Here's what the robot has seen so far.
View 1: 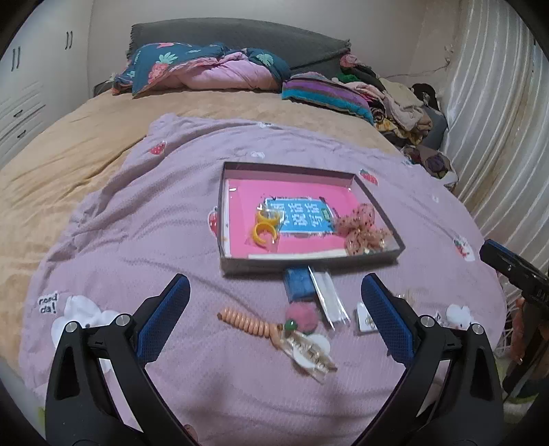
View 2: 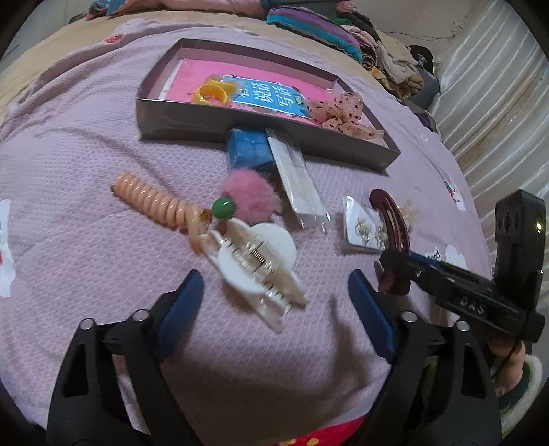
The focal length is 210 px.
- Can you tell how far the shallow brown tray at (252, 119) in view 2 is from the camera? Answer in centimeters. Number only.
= 15.7
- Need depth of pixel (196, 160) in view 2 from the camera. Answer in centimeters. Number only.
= 15.4
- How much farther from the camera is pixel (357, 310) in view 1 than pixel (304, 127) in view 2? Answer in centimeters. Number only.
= 7.7
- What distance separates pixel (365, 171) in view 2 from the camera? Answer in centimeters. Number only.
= 23.9
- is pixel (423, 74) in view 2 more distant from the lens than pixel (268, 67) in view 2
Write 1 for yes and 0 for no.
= 1
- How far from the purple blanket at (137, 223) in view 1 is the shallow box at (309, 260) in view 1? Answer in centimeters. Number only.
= 27.0
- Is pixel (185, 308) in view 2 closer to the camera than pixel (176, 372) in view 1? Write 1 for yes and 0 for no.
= 1
